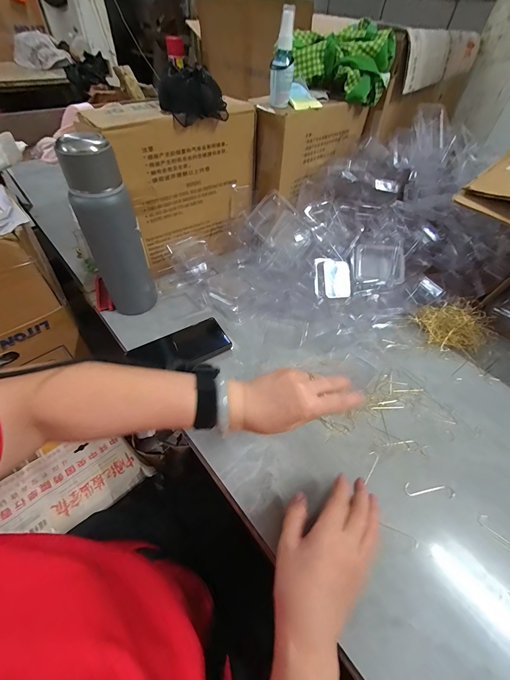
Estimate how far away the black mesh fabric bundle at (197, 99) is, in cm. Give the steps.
Edge pixels: (158, 101), (226, 102)
Physical size ≈ 11.0 cm
Apparent size = sqrt((226 - 158)^2 + (102 - 101)^2) = 68 px
Focal length ≈ 290 px
Distance from the camera = focal length * physical size / apparent size = 290 * 11.0 / 68 = 46.9 cm
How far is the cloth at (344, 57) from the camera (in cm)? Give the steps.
Edge pixels: (293, 56), (395, 56)
Physical size ≈ 20.4 cm
Apparent size = 395 - 293 = 102 px
Distance from the camera = focal length * physical size / apparent size = 290 * 20.4 / 102 = 58.0 cm
